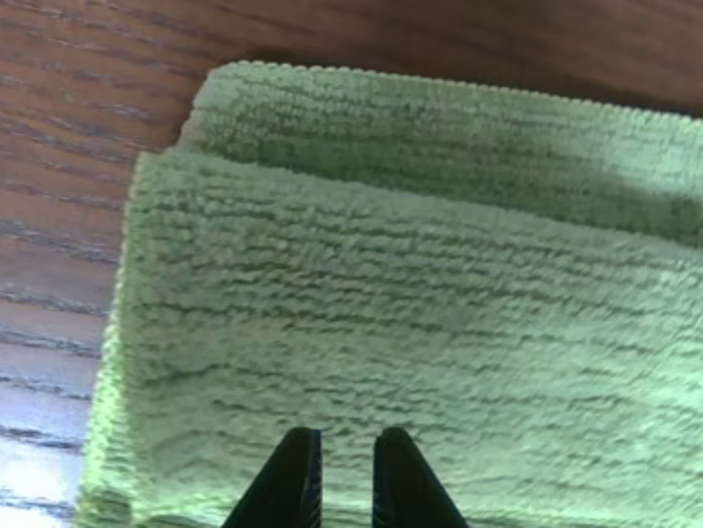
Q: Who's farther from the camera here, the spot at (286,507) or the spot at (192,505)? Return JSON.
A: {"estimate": "spot at (192,505)"}
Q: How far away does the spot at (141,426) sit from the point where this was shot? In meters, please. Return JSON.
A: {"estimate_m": 0.130}
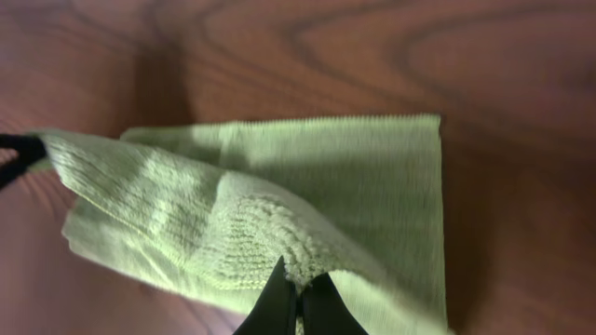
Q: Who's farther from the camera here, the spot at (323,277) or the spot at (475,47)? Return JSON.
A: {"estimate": "spot at (475,47)"}
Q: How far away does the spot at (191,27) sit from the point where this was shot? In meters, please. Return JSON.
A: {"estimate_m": 0.300}
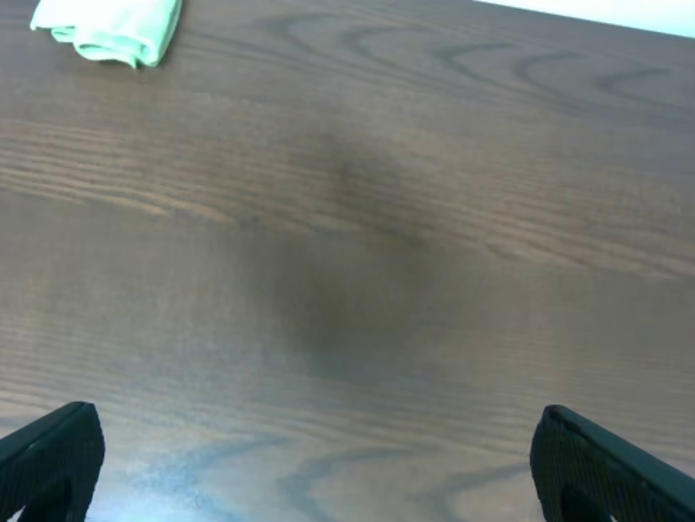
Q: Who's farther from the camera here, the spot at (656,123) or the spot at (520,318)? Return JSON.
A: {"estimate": "spot at (656,123)"}
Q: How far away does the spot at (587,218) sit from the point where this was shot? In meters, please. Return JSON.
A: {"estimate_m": 0.500}
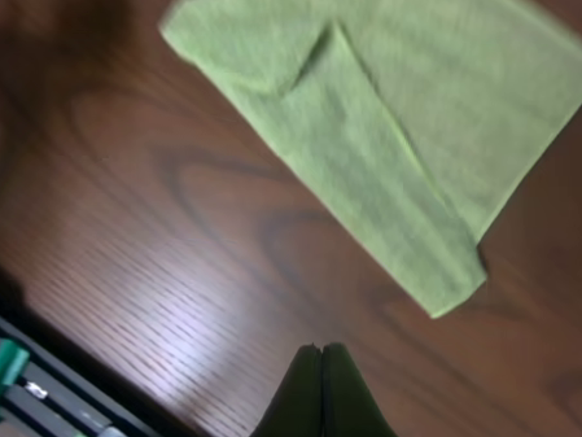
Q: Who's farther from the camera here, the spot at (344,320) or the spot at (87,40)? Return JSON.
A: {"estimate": "spot at (87,40)"}
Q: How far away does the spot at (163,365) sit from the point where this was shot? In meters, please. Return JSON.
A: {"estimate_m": 0.328}
